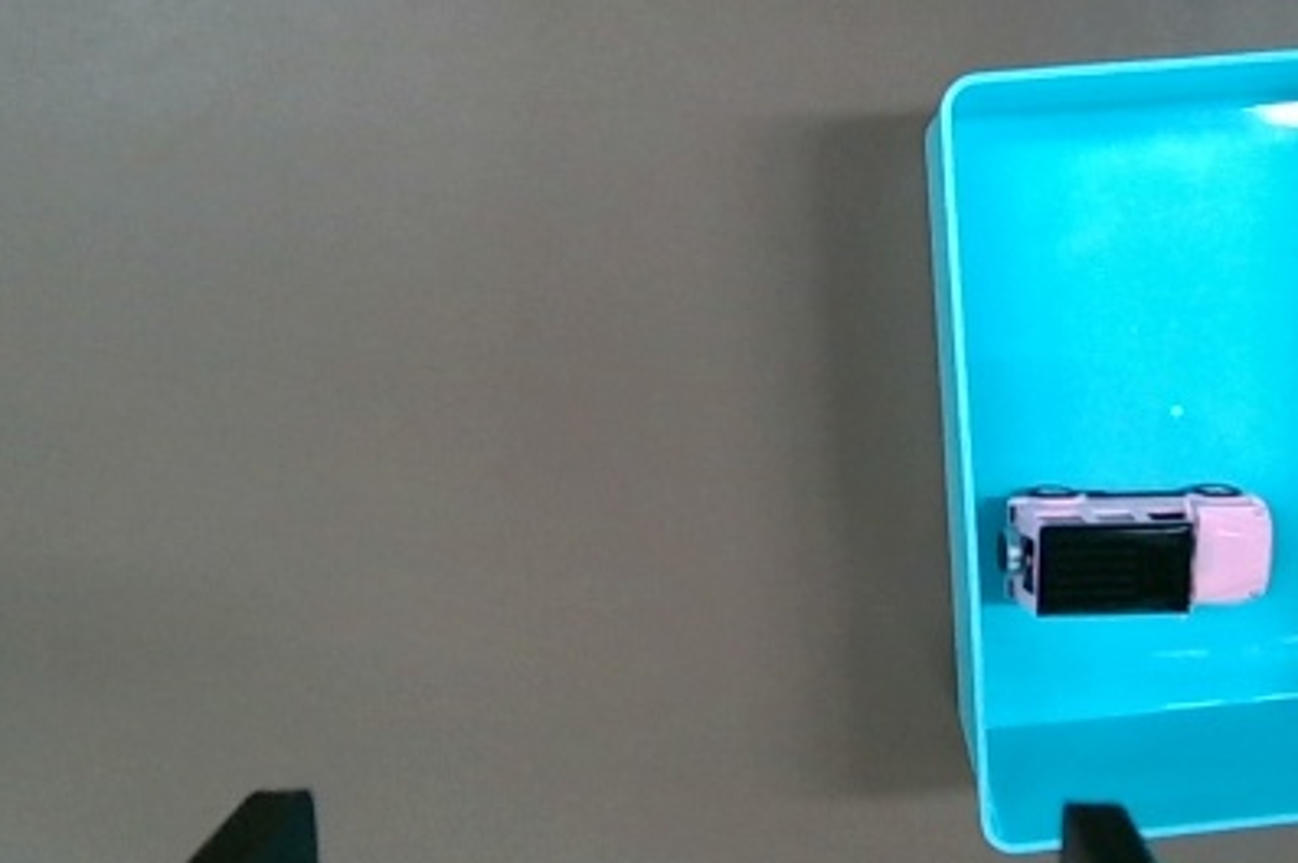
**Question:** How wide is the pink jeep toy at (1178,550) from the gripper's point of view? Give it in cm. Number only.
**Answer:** 5.3

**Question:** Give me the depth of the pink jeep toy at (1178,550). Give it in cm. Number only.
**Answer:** 56.6

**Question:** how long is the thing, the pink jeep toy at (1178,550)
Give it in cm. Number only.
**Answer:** 12.6

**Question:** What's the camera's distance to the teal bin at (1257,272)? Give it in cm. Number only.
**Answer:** 60.1

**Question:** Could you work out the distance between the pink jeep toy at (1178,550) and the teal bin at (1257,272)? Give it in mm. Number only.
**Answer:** 140

